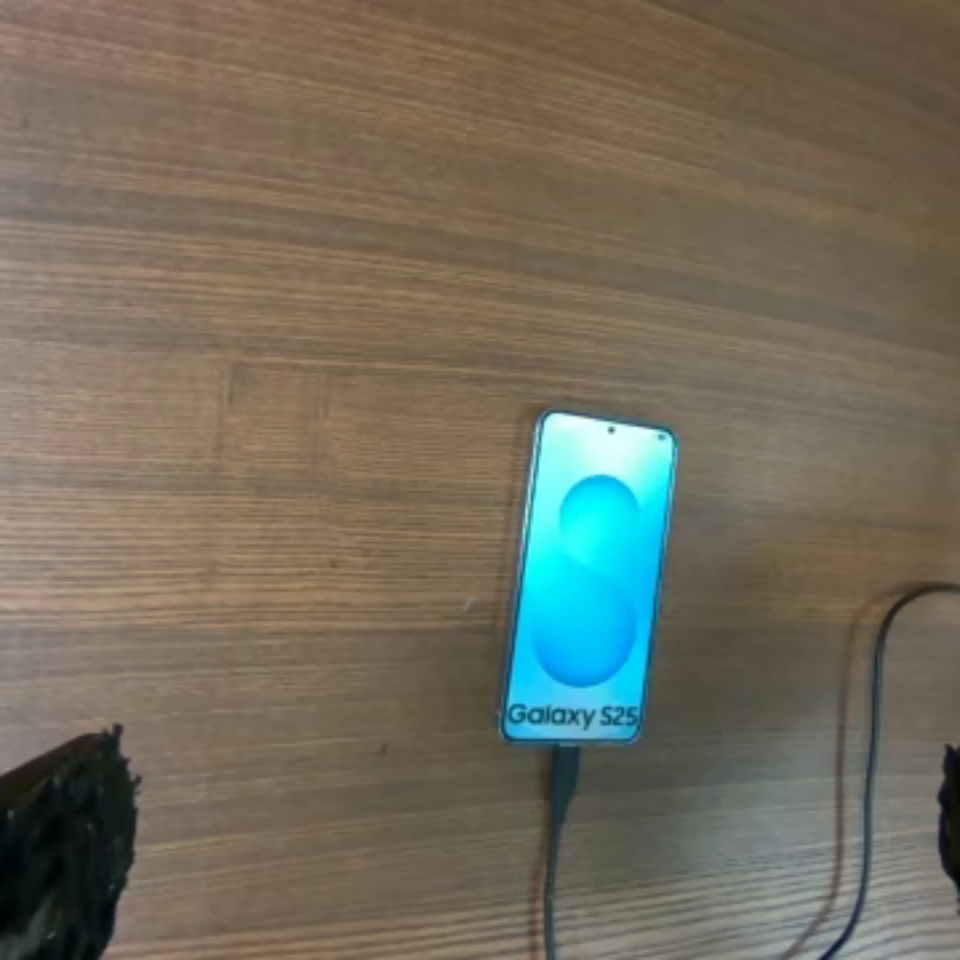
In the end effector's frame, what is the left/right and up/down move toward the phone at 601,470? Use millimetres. To center the phone at 601,470 on the tool axis, the gripper moves 21 millimetres right and 94 millimetres down.
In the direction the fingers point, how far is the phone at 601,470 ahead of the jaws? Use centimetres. Measured along the approach axis, the fingertips are short of the phone at 601,470 by 28 centimetres.
